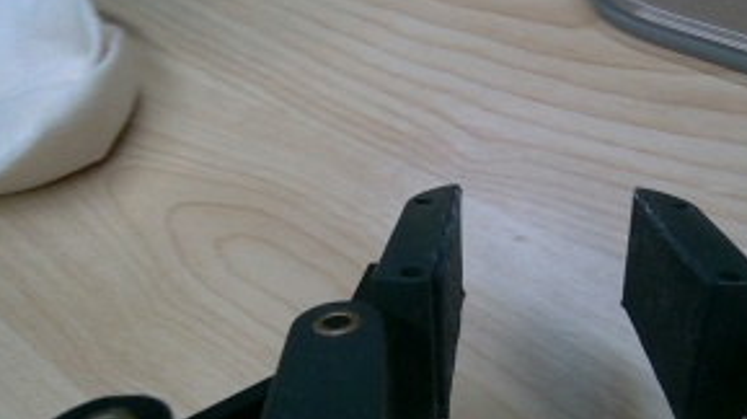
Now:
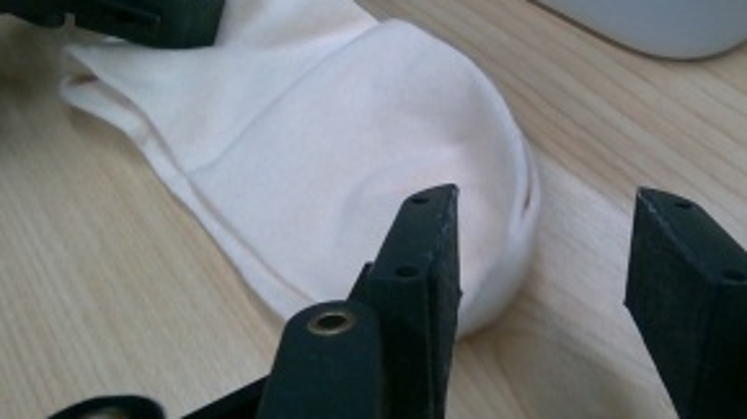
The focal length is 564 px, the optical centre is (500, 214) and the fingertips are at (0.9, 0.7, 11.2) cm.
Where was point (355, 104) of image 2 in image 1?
out of view
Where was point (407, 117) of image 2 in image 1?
[42, 42]
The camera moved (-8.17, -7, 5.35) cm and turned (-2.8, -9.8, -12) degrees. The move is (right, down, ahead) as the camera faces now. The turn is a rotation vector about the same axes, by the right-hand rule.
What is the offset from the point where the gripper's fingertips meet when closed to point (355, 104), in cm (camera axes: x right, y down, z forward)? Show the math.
In image 1: out of view, so can't triangulate
Estimated depth ≈ 16.0 cm
Right of the camera = (x − centre x) × depth ÷ focal length = (355 − 500) × 16.0 ÷ 564 = -4.1 cm
Down from the camera = (y − centre y) × depth ÷ focal length = (104 − 214) × 16.0 ÷ 564 = -3.1 cm
From the fingertips = (right, down, depth) − fingertips = (-4.1, -3.1, 16.0) − (0.9, 0.7, 11.2) = (-5.0, -3.8, 4.8) cm
Between the fingers? no
